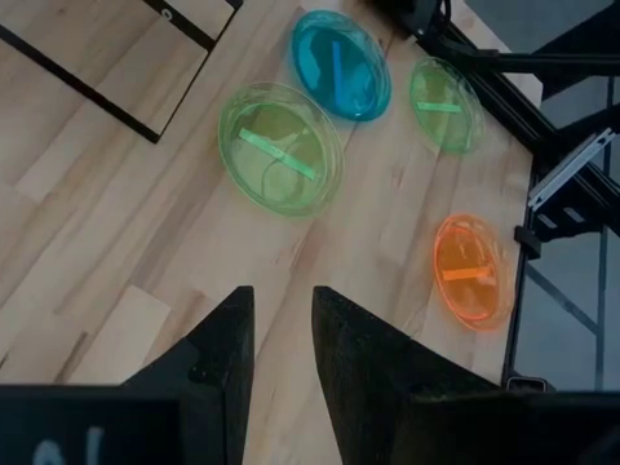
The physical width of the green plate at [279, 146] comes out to 156 millimeters.
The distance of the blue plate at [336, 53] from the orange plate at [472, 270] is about 341 millimeters.
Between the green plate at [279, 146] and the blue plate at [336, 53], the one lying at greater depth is the blue plate.
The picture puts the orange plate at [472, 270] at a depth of 562 millimeters.
